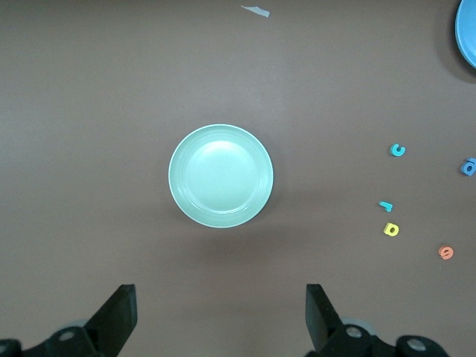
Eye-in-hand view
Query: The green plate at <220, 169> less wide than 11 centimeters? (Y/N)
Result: N
